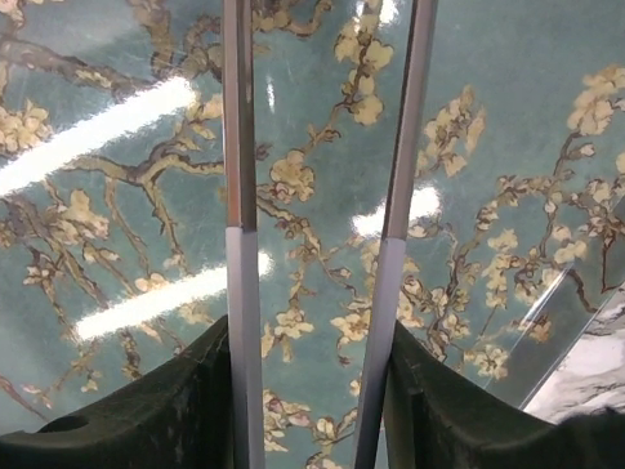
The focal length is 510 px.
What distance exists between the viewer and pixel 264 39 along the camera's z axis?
17.2 cm

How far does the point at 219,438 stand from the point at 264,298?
11.7 centimetres

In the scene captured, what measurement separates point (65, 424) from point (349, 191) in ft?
0.446

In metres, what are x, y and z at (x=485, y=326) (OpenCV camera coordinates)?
(0.076, 0.040, 0.216)

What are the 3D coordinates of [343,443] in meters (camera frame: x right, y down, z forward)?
(0.015, 0.103, 0.242)

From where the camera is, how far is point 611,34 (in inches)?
6.70

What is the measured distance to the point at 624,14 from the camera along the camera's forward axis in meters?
0.168

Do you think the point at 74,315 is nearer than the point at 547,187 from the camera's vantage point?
No

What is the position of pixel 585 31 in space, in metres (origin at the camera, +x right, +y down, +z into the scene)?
(0.093, -0.069, 0.170)

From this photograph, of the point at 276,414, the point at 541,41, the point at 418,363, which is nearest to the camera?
the point at 418,363

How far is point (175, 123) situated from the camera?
0.183 metres

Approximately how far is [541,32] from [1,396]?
0.883ft

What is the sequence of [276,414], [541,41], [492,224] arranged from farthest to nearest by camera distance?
[276,414] → [492,224] → [541,41]

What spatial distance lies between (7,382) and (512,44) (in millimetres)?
251

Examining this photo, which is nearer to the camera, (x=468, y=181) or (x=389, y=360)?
(x=389, y=360)

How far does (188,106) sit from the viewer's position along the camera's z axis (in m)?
0.180

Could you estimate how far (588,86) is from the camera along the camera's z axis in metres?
0.177

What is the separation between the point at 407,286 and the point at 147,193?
0.357 ft

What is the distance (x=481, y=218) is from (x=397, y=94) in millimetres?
59

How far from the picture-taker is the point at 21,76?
17.8 centimetres

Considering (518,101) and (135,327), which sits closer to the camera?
(518,101)

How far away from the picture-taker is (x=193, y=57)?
0.572ft

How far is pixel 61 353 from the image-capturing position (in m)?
0.221
